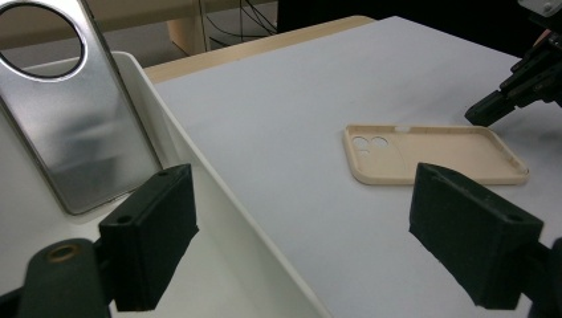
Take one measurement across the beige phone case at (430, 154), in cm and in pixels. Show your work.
Real size ≈ 17.4 cm
Endpoints: (346, 154), (513, 154)
Apparent size = 513 − 346 = 167 px
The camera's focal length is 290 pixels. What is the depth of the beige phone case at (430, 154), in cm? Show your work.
Depth = focal length × real size / apparent size = 290 × 17.4 / 167 = 30.2 cm
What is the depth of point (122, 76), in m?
0.242
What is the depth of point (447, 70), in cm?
44.2
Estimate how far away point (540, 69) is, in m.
0.289
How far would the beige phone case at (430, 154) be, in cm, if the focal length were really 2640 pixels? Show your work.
Depth = focal length × real size / apparent size = 2640 × 17.4 / 167 = 275.1 cm
